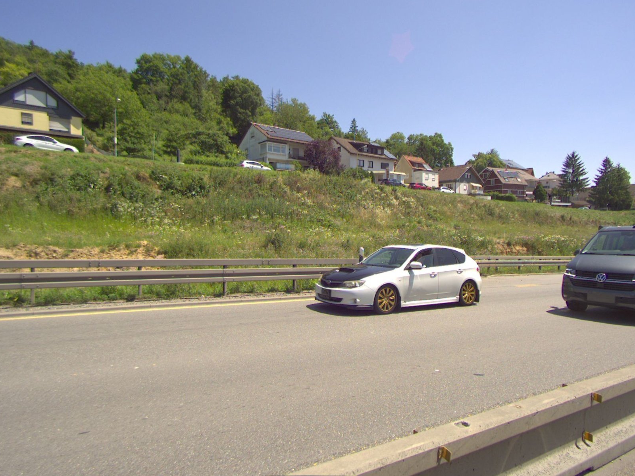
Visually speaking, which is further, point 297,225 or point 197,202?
point 297,225

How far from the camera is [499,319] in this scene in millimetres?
7614

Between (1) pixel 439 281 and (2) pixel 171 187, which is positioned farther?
(2) pixel 171 187

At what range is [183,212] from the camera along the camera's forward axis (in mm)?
25968

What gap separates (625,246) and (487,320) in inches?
227

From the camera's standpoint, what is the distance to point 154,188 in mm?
28084

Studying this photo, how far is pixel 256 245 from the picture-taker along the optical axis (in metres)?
15.5

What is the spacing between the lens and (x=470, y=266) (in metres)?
9.66

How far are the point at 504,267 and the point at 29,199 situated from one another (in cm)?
2645

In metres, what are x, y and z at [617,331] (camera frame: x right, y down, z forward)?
(5.13, 1.53, 6.77)

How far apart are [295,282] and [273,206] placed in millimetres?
19259

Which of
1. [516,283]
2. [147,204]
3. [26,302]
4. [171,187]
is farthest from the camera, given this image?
[171,187]

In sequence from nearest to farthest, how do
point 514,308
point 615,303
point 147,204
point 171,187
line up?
point 514,308
point 615,303
point 147,204
point 171,187

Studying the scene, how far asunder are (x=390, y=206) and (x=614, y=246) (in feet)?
107

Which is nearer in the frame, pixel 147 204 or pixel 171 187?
pixel 147 204

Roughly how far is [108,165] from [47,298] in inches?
991

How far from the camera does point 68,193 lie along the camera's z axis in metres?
22.8

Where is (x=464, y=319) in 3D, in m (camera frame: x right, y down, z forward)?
(2.76, 1.47, 7.39)

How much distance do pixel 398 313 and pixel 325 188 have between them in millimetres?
30608

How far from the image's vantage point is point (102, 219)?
73.9 ft

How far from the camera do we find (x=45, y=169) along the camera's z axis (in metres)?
25.5

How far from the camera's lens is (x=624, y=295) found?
27.7 feet

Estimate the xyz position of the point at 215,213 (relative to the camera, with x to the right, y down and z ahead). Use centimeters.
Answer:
(-706, -161, 2682)
